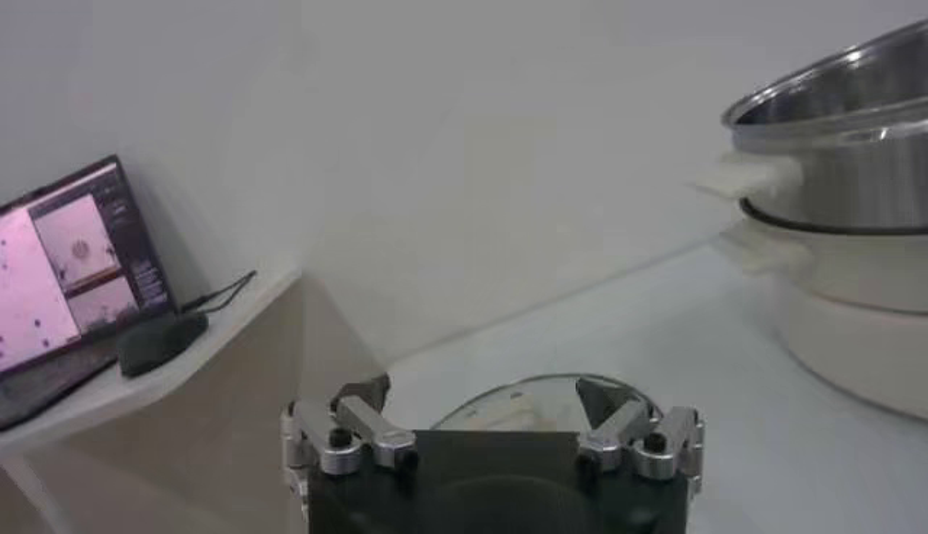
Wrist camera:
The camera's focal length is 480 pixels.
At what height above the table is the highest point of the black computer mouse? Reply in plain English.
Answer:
Measured up from the table, the highest point of the black computer mouse is at 0.239 meters.
